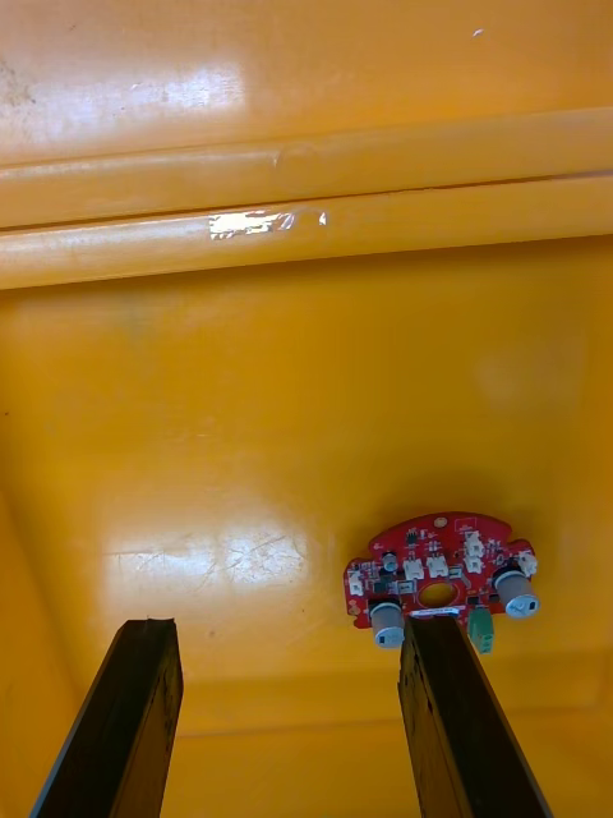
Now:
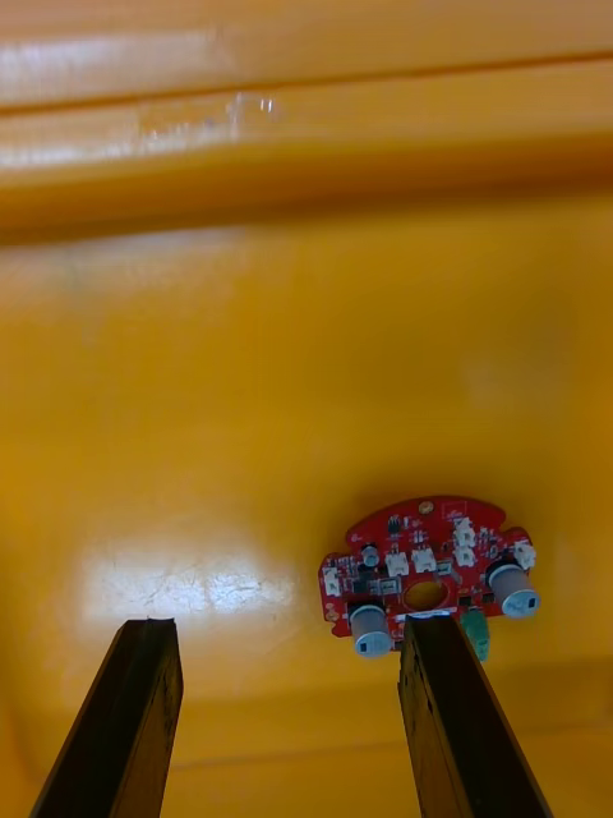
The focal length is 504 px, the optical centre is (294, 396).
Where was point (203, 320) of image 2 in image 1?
[247, 357]
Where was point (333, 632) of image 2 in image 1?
[355, 624]
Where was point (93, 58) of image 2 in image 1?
[173, 177]
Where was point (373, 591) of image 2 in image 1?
[391, 590]
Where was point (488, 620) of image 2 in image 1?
[493, 617]
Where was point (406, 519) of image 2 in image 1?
[423, 531]
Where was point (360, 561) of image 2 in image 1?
[381, 566]
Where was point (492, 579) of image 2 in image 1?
[497, 583]
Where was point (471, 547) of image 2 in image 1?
[480, 557]
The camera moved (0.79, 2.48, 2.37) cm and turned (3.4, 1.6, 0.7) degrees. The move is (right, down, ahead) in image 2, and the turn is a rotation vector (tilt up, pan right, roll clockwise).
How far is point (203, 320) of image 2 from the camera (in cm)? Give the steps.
Match in image 1: (247, 357)
Lens distortion: small
With the camera's turn undone = (247, 357) rotated by (-3.4, -1.6, -0.7) degrees = (233, 388)
Disparity in y = 388 - 320 = 68 px
Pixels from centre = 388 - 396 = -8 px
Depth = (focal length * move down - pixels from centre * move ahead) / disparity = (504 * 2.48 - (-8) * 2.37) / 68 = (1249.92 - (-18.96)) / 68 = 1268.88 / 68 = 18.7 cm
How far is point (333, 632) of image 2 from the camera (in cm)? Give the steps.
Match in image 1: (355, 624)
Lens distortion: small
With the camera's turn undone = (355, 624) rotated by (-3.4, -1.6, -0.7) degrees = (345, 660)
Disparity in y = 660 - 632 = 28 px
Pixels from centre = 660 - 396 = 264 px
Depth = (focal length * move down - pixels from centre * move ahead) / disparity = (504 * 2.48 - 264 * 2.37) / 28 = (1249.92 - 625.68) / 28 = 624.24 / 28 = 22.3 cm
